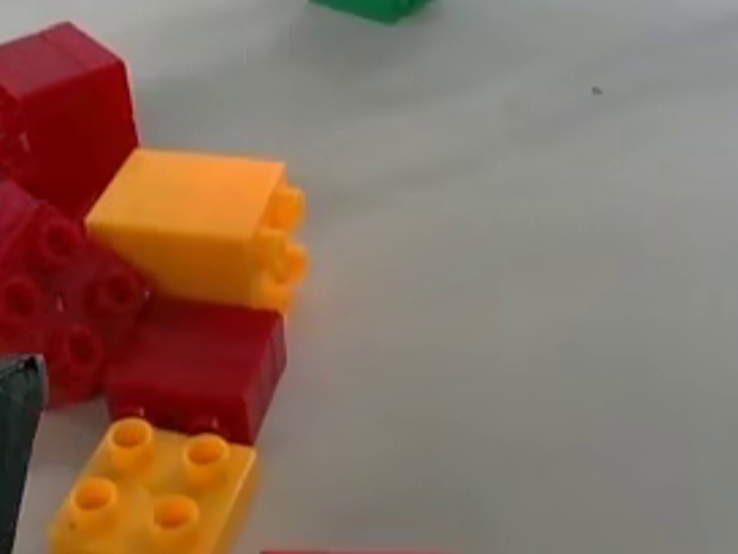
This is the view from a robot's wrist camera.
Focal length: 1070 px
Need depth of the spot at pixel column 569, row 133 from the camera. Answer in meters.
0.304
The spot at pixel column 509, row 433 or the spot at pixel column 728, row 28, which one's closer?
spot at pixel column 509, row 433
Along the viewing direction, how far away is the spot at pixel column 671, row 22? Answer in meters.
0.359
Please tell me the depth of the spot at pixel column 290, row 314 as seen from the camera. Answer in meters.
0.241
